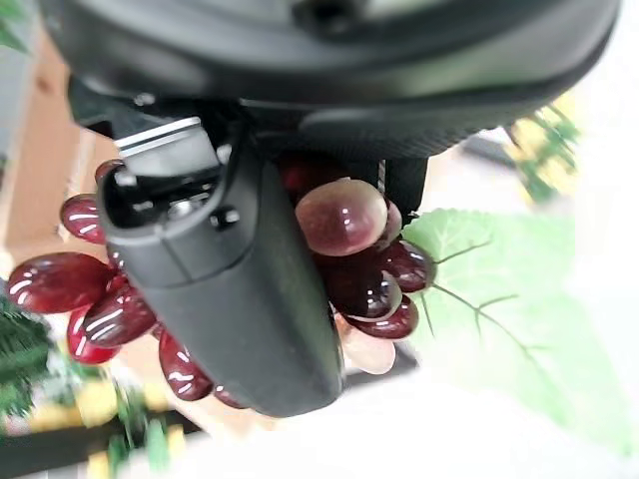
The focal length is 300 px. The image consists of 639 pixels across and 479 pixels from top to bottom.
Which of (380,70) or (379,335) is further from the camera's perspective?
(379,335)

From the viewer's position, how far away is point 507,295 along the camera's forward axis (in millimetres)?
151

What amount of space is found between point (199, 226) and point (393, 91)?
1.45 inches

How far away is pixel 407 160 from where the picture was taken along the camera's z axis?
10.7cm

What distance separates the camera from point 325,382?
84 millimetres

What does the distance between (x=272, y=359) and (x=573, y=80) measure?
0.08 metres

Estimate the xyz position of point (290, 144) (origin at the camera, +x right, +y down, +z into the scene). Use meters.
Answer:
(-0.006, -0.022, 0.063)

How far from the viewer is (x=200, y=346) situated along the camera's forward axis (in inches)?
2.43

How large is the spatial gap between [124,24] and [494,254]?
0.16 metres

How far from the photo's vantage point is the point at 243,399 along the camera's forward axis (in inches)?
3.08

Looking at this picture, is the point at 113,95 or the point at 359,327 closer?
the point at 113,95

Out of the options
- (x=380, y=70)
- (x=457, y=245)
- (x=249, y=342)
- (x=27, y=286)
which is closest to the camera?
(x=380, y=70)

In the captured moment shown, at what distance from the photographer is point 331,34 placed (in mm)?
39

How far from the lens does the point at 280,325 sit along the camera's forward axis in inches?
2.51

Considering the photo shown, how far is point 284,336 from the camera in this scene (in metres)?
0.07

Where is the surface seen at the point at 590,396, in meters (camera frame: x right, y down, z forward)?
(0.136, 0.074, 0.146)

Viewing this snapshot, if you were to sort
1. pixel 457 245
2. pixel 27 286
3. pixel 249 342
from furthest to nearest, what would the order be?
pixel 457 245 → pixel 27 286 → pixel 249 342

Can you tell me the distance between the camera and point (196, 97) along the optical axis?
0.05 m

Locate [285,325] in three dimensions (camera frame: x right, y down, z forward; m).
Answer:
(-0.007, 0.017, 0.065)

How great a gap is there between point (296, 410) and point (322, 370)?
1.8 cm

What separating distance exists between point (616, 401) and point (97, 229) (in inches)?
9.49

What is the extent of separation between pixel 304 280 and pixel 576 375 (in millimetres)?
164

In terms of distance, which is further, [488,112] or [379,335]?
[379,335]
